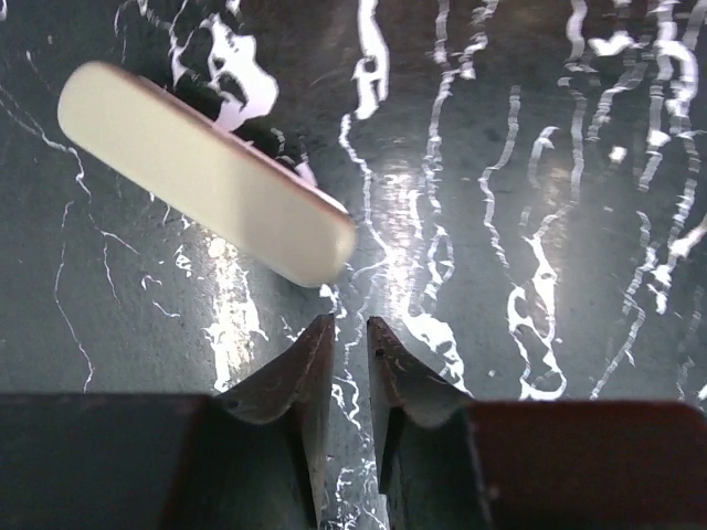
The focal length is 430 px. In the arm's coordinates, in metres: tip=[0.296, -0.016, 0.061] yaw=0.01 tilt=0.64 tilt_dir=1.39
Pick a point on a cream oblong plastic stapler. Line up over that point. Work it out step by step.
Cream oblong plastic stapler: pixel (128, 122)
Where the gripper would land: (334, 283)
Gap right in the picture ≈ -0.068 m
Gap up in the picture ≈ 0.066 m
Picture right, in the arm's axes = (cos(yaw), sin(yaw)) = (cos(0.01), sin(0.01)) = (1.000, 0.010)
Picture up, in the arm's axes = (-sin(yaw), cos(yaw)) = (-0.010, 1.000)
Move = gap right · picture right + gap up · picture up = -0.068 · (1.000, 0.010) + 0.066 · (-0.010, 1.000) = (-0.069, 0.065) m
Target = tip + move = (0.296, -0.016) + (-0.069, 0.065) = (0.227, 0.049) m
Length of the move = √((-0.069)² + 0.065²) = 0.095 m
Lined up already (within 0.02 m)? 0.095 ≥ 0.02, so no
